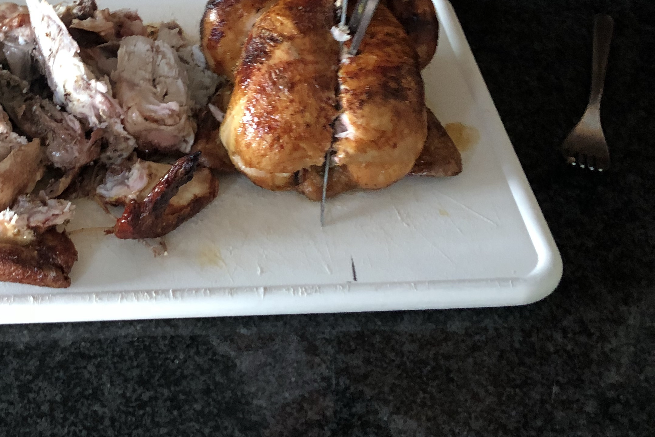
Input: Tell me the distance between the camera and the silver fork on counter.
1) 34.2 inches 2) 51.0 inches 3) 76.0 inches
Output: 1) 34.2 inches
